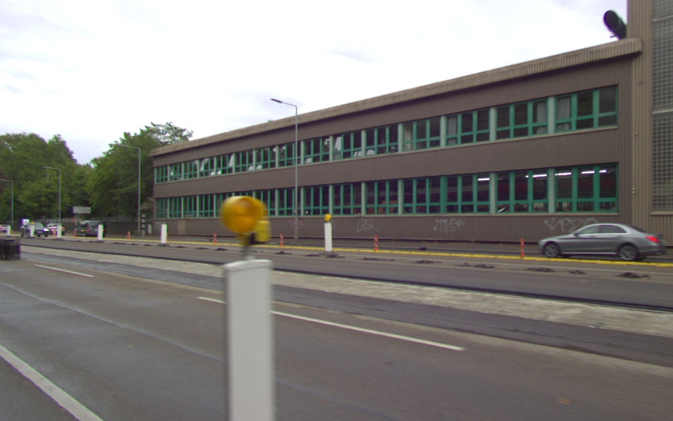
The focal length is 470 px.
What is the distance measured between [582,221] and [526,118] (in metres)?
6.55

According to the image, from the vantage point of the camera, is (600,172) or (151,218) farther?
(151,218)

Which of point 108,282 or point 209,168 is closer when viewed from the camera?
point 108,282

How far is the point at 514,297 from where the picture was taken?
8.69 meters

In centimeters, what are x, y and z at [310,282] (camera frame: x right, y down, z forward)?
(-63, 176, 1200)

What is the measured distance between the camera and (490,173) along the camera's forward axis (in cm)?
2817

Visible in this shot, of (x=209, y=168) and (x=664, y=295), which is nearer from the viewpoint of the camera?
(x=664, y=295)

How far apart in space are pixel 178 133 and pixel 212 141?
50.7ft

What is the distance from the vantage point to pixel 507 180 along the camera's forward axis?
3234 centimetres

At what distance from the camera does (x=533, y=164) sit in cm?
2623

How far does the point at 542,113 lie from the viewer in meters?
26.3

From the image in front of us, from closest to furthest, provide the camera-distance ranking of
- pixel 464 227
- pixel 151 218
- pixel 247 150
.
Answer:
pixel 464 227 < pixel 247 150 < pixel 151 218

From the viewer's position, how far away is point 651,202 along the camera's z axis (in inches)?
863

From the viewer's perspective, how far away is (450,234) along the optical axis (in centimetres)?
3010

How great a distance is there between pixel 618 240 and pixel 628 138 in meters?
8.35

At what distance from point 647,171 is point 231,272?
65.8ft

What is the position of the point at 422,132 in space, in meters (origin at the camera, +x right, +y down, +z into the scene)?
(6.50, -5.62, 34.99)

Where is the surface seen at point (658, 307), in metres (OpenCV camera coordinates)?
(5.18, 1.51, 7.22)

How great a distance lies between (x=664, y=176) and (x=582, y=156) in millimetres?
3915

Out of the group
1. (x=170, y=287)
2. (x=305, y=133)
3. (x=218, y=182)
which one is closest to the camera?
(x=170, y=287)

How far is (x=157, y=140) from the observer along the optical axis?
64.0 meters

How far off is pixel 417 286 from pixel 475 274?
1.69m

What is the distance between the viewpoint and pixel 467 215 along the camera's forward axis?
29393mm
